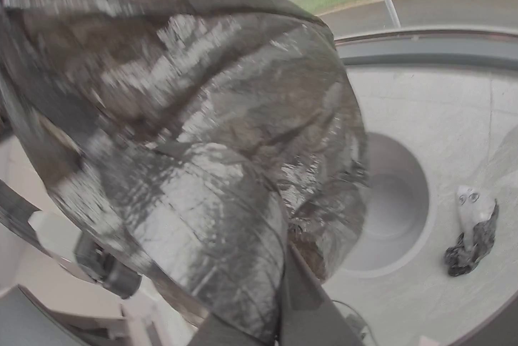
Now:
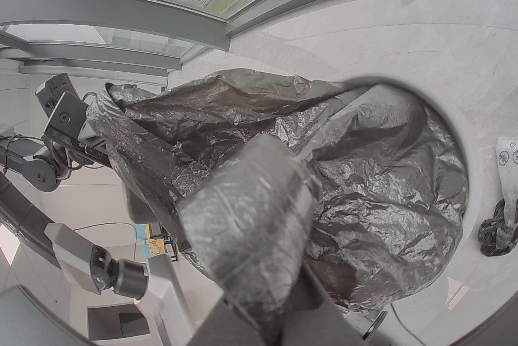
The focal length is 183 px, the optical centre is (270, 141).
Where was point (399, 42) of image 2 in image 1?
[388, 111]
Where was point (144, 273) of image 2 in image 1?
[137, 274]
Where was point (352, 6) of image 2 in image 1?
[356, 78]
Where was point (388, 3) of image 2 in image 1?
[385, 80]
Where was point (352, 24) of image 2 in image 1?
[354, 92]
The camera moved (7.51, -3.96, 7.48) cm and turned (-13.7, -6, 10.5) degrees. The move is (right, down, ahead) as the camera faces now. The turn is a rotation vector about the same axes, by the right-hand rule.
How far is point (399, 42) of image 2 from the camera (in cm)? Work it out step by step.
In image 1: (388, 111)
Lens distortion: too large to triangulate
Depth by eye ≈ 30.5 cm
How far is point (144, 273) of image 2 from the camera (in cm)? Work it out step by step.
In image 1: (137, 274)
Lens distortion: too large to triangulate
Depth by eye ≈ 29.2 cm
